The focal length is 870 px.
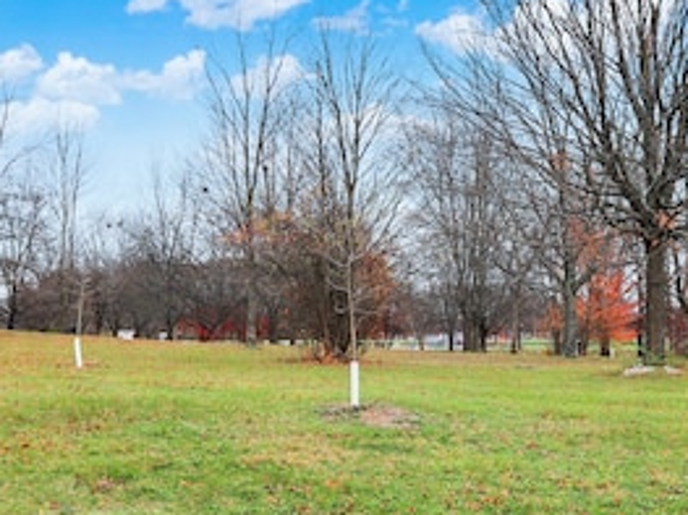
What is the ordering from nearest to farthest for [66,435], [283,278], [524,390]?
1. [66,435]
2. [524,390]
3. [283,278]

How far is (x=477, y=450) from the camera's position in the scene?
34.3 feet

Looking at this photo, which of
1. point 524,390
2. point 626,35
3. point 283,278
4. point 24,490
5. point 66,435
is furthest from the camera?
point 283,278

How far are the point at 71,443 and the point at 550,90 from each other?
14.2m

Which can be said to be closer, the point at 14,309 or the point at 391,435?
the point at 391,435

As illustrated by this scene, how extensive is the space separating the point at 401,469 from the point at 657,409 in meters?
5.93

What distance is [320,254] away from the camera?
22.0m

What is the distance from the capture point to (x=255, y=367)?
2064 centimetres

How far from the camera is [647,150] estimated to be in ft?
63.6

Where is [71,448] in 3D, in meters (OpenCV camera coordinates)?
(-3.12, 2.21, 9.99)

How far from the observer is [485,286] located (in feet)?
128

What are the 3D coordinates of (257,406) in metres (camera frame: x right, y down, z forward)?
(-1.26, 2.21, 12.75)

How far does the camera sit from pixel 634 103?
19598 millimetres

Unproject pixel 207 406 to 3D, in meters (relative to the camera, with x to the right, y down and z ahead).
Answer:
(-1.96, 2.17, 12.55)

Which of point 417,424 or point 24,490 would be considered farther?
point 417,424

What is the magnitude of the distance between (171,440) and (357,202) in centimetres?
1414

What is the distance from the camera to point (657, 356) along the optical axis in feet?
64.6

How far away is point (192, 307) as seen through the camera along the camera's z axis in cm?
5064

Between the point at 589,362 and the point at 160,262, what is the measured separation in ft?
95.6

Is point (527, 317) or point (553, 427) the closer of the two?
point (553, 427)

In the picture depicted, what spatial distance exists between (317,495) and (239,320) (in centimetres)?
4009

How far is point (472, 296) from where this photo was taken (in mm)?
39520

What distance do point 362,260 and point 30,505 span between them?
1522 centimetres
